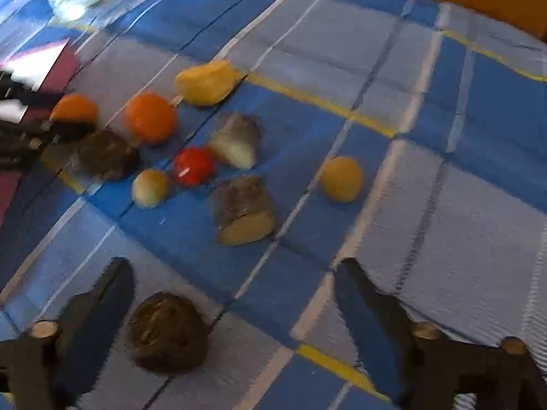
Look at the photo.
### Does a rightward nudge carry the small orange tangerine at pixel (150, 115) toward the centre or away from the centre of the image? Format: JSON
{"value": "toward the centre"}

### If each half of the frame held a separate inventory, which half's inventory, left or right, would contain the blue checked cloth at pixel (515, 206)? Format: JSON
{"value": "right"}

